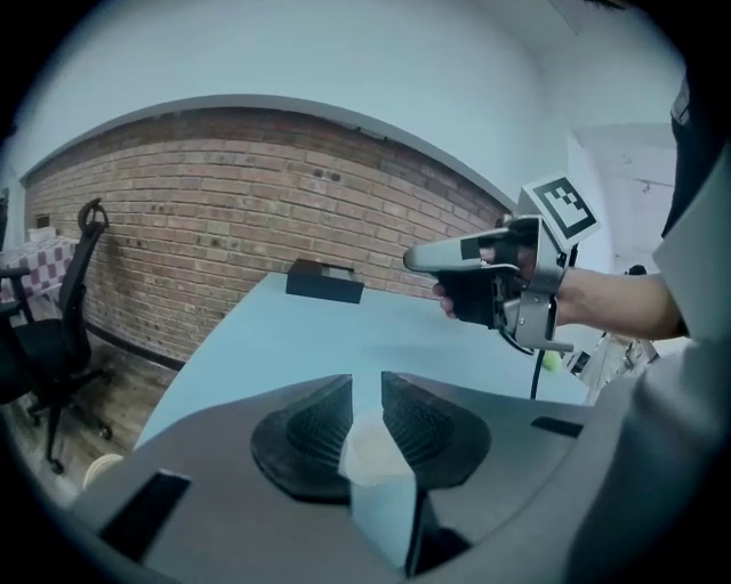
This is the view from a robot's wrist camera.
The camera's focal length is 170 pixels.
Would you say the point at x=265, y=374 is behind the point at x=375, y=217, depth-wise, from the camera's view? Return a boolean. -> False
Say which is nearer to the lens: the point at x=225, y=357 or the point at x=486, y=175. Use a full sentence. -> Between the point at x=225, y=357 and the point at x=486, y=175, the lens is nearest to the point at x=225, y=357.
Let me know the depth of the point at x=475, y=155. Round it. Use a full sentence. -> The photo places the point at x=475, y=155 at a depth of 58 cm.
